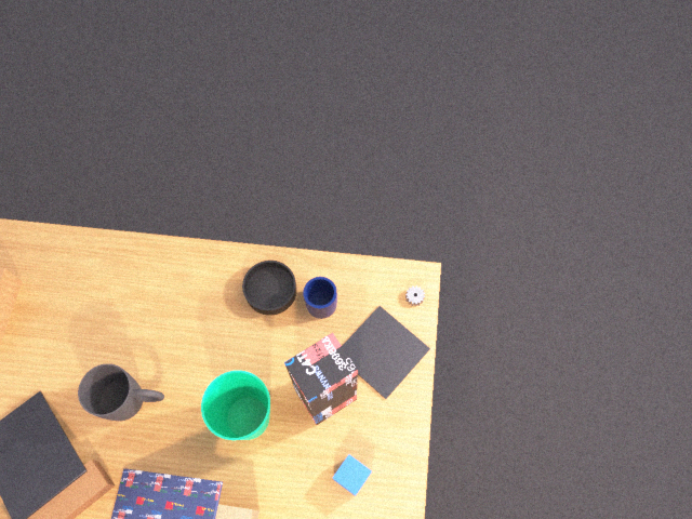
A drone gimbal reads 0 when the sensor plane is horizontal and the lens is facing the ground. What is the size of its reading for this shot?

22 deg

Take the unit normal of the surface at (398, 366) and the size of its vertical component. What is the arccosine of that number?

0 deg

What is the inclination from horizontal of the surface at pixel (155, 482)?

26 deg

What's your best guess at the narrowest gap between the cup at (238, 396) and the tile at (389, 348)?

0.125 m

